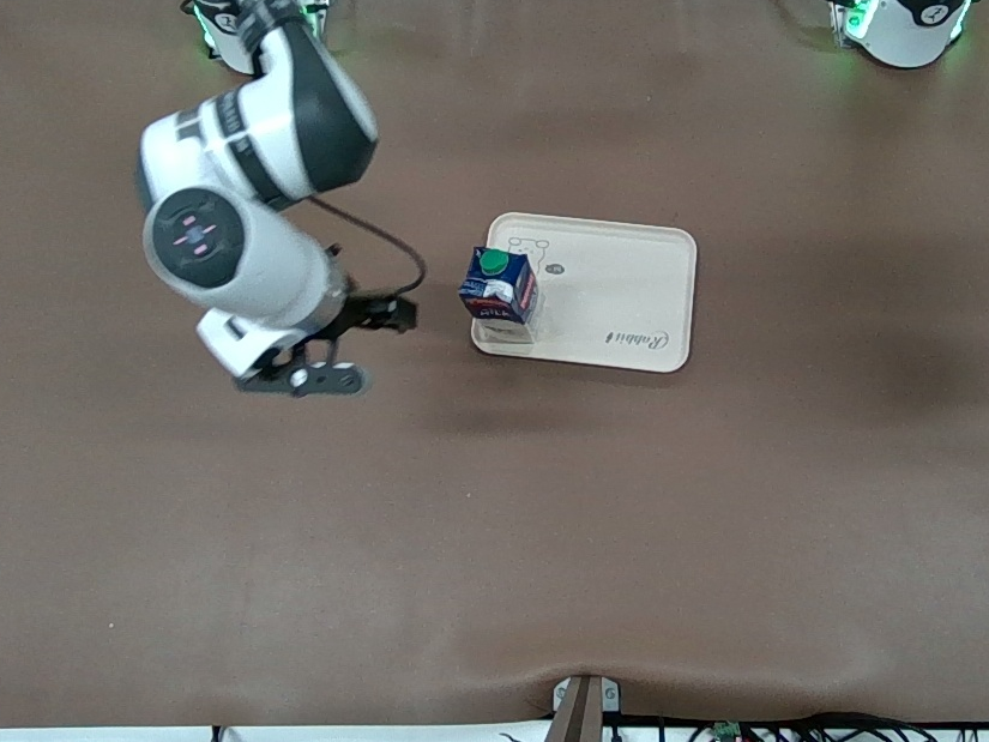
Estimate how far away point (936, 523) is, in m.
1.02
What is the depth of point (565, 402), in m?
1.10
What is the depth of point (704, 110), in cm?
124.7
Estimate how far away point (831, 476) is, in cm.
104.0
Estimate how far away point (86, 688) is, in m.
0.97
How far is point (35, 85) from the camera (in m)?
1.29
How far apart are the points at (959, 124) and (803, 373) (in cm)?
49.2
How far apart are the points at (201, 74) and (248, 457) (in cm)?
64.3
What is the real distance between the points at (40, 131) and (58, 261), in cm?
24.1
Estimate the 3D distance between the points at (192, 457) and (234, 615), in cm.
21.9
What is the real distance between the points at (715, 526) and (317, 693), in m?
0.53
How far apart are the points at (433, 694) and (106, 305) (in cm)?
72.2
